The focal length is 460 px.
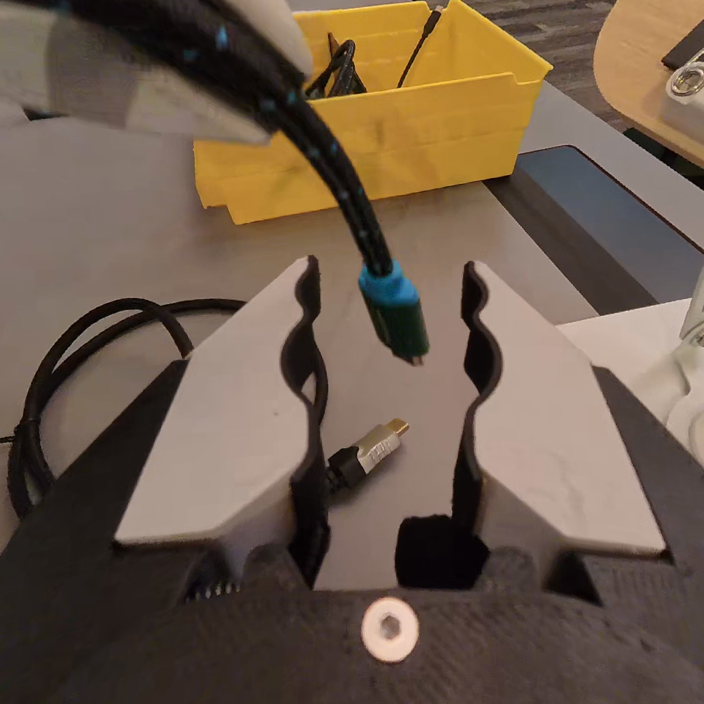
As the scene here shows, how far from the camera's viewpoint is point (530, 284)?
33.9 cm

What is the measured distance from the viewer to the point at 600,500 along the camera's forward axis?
67 millimetres

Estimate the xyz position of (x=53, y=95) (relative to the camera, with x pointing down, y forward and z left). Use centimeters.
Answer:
(-3.3, 6.0, 3.8)

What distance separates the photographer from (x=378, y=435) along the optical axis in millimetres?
256

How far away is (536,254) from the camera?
14.08 inches

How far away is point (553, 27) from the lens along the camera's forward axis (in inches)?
99.08

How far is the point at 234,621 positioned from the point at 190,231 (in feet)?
1.312

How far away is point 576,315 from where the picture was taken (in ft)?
1.037

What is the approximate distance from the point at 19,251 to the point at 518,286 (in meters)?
0.410

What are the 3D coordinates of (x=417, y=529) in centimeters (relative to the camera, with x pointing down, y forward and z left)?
(8.9, 24.1, -3.5)

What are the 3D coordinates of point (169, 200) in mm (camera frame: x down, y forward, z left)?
(-145, 442, 169)

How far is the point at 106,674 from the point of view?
0.168ft

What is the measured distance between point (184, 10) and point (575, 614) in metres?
0.080

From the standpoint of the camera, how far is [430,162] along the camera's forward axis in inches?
15.38

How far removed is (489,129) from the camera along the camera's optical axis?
1.225ft
